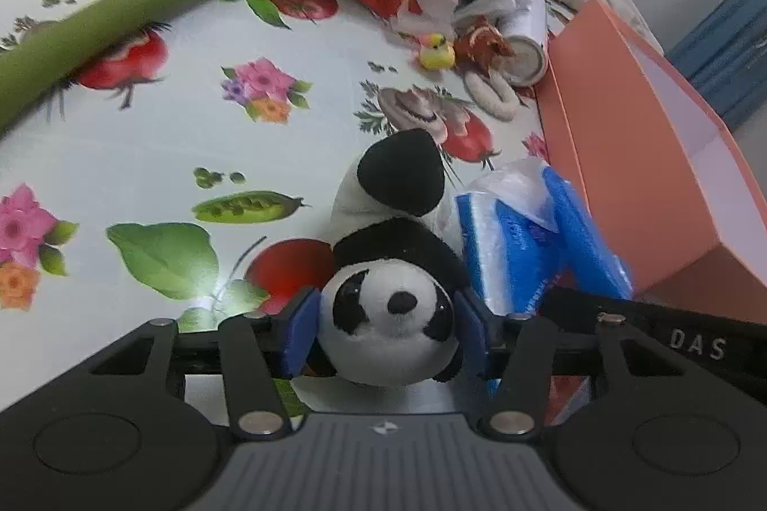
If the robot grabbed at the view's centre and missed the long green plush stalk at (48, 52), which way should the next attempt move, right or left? left
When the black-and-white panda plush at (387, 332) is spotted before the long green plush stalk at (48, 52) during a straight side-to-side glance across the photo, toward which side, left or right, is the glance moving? left
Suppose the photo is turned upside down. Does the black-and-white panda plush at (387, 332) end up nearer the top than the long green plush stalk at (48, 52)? yes
